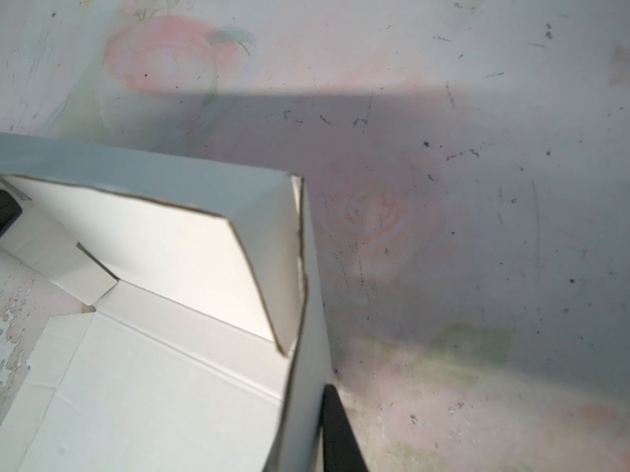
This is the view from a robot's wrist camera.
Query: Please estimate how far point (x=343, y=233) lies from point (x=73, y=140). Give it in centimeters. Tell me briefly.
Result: Best guess: 30.0 cm.
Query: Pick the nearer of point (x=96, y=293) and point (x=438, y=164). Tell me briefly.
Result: It looks like point (x=438, y=164) is nearer.
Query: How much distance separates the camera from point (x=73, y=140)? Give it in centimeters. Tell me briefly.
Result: It's about 27.5 cm away.
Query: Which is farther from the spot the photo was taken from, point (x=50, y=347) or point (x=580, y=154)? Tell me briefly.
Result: It's point (x=50, y=347).
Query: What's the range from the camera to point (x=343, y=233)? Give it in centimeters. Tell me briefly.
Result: It's about 17.5 cm away.
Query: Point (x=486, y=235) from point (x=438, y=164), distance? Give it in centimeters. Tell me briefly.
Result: About 4.8 cm, straight-line.
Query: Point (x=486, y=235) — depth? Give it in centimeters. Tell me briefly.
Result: Point (x=486, y=235) sits about 15.1 cm away.
